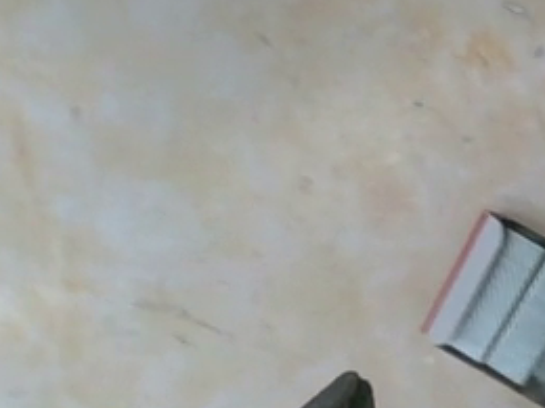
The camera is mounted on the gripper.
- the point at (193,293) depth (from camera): 11.2 inches.
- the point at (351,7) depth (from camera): 10.1 inches.
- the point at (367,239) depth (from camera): 10.2 inches.
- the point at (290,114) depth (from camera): 10.5 inches.
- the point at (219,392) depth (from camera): 11.1 inches.
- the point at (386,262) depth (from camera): 10.1 inches.
